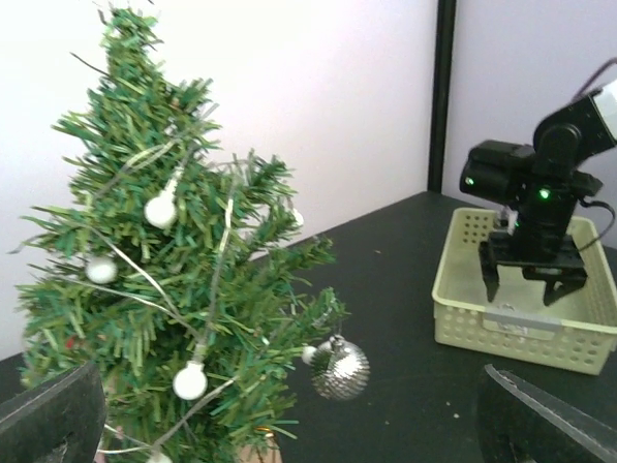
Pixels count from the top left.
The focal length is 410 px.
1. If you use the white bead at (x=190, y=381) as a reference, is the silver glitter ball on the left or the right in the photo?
right
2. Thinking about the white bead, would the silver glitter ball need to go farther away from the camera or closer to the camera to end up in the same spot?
closer
